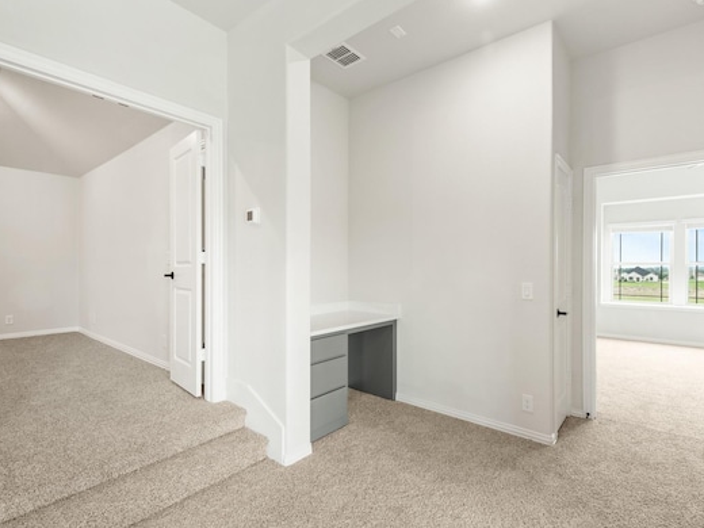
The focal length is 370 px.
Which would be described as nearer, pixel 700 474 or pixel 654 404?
pixel 700 474

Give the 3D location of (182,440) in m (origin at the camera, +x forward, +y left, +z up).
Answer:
(2.17, 0.99, -1.03)

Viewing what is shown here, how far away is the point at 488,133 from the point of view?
295cm

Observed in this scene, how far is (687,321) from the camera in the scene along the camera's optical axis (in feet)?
19.3

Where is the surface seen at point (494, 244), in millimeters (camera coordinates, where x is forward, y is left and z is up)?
(2937, -1114, 152)

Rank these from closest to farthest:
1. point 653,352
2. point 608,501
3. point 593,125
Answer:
1. point 608,501
2. point 593,125
3. point 653,352

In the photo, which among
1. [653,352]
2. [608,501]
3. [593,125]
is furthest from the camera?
[653,352]

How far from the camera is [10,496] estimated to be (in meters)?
1.60

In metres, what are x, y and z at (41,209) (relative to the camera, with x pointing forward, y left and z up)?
(5.53, 4.60, 0.81)

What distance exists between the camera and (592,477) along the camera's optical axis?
2.25 meters

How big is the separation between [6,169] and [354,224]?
16.8 ft

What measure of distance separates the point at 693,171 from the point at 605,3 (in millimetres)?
5090

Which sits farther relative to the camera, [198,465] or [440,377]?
[440,377]

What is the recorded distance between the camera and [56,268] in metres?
5.65

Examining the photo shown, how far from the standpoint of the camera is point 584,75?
10.4 ft

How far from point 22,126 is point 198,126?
340 cm

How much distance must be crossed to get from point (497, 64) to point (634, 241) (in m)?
5.63

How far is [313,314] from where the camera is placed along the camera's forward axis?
3629 millimetres

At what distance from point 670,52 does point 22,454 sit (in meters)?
4.87

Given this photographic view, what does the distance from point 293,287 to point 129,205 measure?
3.23 metres

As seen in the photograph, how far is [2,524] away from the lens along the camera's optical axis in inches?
60.3

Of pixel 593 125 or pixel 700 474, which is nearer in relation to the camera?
pixel 700 474

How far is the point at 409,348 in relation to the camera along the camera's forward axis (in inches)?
136
